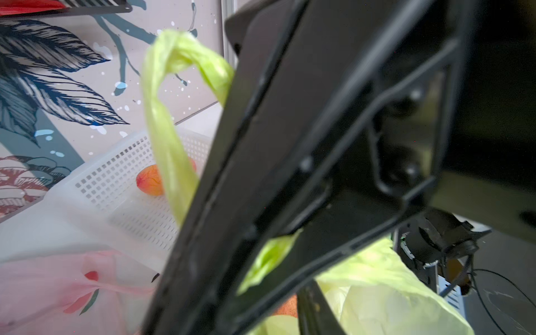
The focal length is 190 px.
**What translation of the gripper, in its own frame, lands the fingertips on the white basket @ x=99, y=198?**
34.1 centimeters to the left; 14.4 centimeters down; 25.0 centimeters forward

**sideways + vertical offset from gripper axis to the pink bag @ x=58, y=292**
33.4 centimeters to the left; 22.1 centimeters down

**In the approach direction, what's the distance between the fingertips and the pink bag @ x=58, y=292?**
12.0 centimeters

